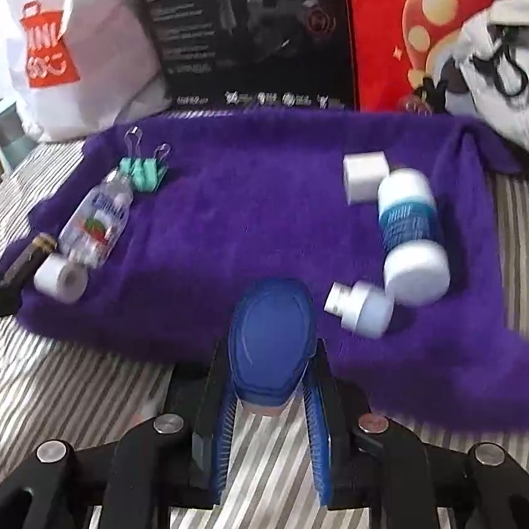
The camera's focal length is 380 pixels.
> Would a 1.2 cm slot accommodate the blue oval case at 271,336 widthwise? Return JSON.
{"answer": false}
> Say how far the blue oval case at 271,336 is from the bottle at 95,226. Measure in cm. Return JSON.
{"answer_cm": 21}
> Of the blue oval case at 271,336 and the bottle at 95,226, which has the smaller depth? Return JSON.
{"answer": "blue oval case"}
